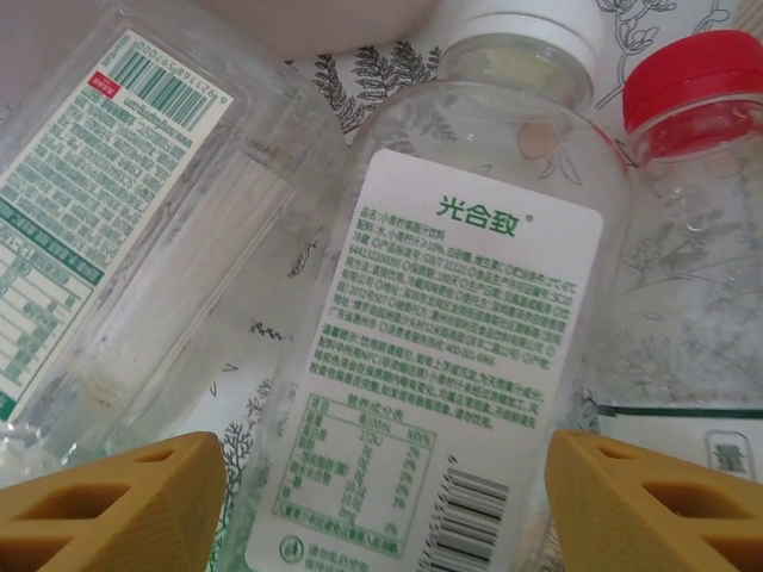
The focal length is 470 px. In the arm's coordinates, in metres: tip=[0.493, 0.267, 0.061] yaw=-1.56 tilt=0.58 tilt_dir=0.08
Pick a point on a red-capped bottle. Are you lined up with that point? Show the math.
Red-capped bottle: at (686, 238)
Where the gripper would land: (386, 452)
Offset right in the picture ~ 0.091 m
Offset up in the picture ~ 0.053 m
Picture right, in the arm's axes = (cos(yaw), sin(yaw)) = (cos(-1.56), sin(-1.56)) = (0.011, -1.000)
Picture up, in the arm's axes = (-sin(yaw), cos(yaw)) = (1.000, 0.011)
Move = offset right * picture right + offset up * picture up = 0.091 * (0.011, -1.000) + 0.053 * (1.000, 0.011) = (0.054, -0.090) m
New position = tip + move = (0.493, 0.267) + (0.054, -0.090) = (0.547, 0.177) m
Distance to move = sqrt(0.054**2 + (-0.090)**2) = 0.105 m
Lined up (within 0.02 m)? 0.105 >= 0.02, so no
